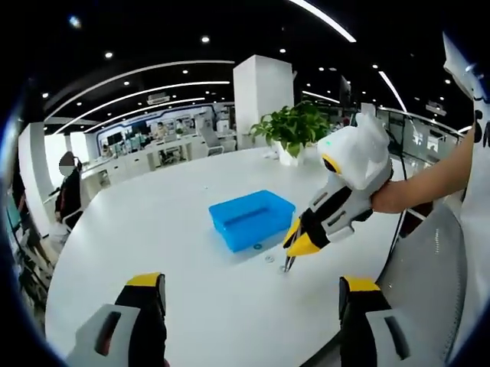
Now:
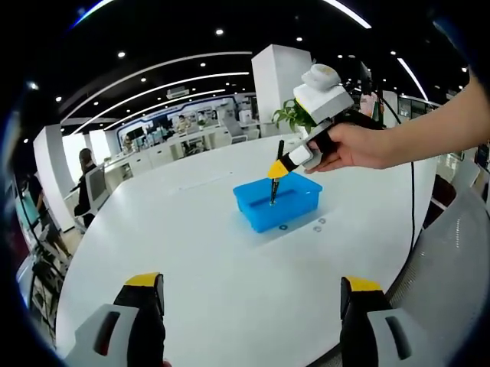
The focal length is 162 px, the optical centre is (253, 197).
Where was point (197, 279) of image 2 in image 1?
[178, 297]
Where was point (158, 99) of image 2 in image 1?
[139, 104]
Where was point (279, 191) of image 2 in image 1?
[253, 209]
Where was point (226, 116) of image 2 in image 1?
[204, 126]
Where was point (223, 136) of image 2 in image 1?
[199, 146]
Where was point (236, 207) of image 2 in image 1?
[212, 225]
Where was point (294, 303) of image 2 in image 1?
[271, 318]
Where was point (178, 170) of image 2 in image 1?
[157, 182]
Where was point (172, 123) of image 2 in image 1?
[151, 130]
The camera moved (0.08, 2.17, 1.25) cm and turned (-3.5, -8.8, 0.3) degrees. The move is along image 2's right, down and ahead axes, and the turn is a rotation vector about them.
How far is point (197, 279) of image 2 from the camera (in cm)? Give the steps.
Same point in image 1: (178, 297)
Lens distortion: too large to triangulate
Depth by eye ≈ 22.9 cm
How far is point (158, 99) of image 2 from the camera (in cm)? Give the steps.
Same point in image 1: (139, 104)
Lens distortion: too large to triangulate
Depth by eye ≈ 380.3 cm
